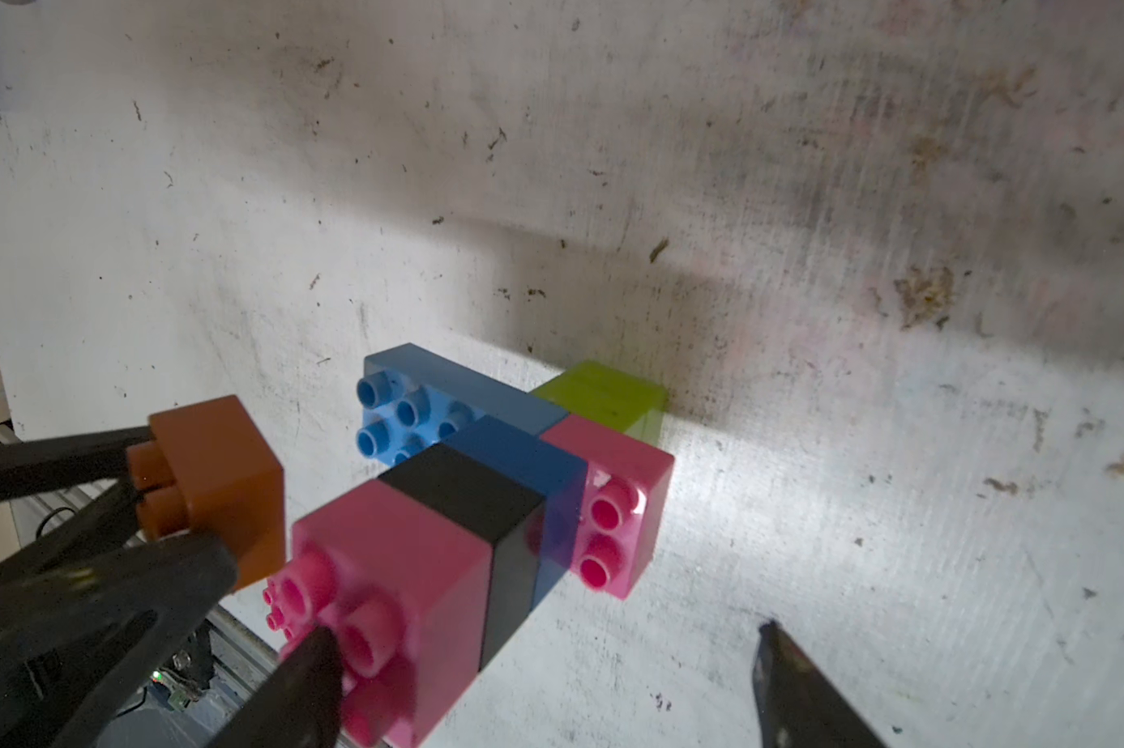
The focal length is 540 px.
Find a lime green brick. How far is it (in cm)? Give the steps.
Location: (606, 392)
Endpoints: (554, 377), (653, 412)
Size in the image = √((653 − 554)² + (412 − 377)²) = 105 px
Actual size ≈ 3.3 cm
Depth = focal length × actual size ÷ size in the image = 540 × 3.3 ÷ 105 = 17.0 cm
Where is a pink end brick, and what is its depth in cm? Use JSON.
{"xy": [399, 554], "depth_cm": 9.9}
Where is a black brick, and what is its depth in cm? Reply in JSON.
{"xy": [472, 501], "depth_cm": 11.5}
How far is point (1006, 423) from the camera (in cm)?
13.6
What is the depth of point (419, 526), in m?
0.106
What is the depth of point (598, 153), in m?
0.172
